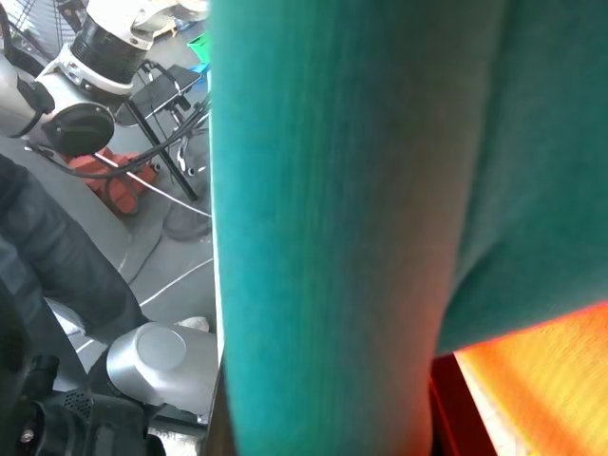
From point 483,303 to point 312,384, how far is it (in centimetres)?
3.6

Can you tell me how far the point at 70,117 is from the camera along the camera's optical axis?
0.333 meters

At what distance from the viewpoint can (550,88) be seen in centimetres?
5.9

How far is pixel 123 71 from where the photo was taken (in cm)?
34.1

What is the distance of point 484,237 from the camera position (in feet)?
0.203

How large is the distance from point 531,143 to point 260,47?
0.151 feet

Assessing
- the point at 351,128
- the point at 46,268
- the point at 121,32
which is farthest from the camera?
the point at 46,268

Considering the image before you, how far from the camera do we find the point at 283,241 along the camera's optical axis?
5.1cm

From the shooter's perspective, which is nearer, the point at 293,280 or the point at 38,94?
the point at 293,280

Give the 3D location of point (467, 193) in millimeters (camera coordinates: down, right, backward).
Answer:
(-5, 25, -56)

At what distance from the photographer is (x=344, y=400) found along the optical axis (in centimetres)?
5.5

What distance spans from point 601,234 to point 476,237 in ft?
0.084

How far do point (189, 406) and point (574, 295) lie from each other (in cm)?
39.1

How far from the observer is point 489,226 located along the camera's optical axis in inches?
2.42

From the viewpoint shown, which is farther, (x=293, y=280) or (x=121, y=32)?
(x=121, y=32)

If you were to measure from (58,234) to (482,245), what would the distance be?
86.5cm

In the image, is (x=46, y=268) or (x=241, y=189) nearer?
(x=241, y=189)

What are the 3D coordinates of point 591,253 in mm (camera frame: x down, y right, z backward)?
(5, 55, -70)

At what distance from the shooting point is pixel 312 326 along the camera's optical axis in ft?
0.170

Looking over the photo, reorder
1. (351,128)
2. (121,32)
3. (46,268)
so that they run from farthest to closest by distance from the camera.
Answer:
(46,268), (121,32), (351,128)

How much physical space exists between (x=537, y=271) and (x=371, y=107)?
1.96 inches

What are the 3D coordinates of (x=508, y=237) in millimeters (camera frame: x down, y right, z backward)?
(2, 36, -65)

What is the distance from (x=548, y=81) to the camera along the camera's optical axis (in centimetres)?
5.9
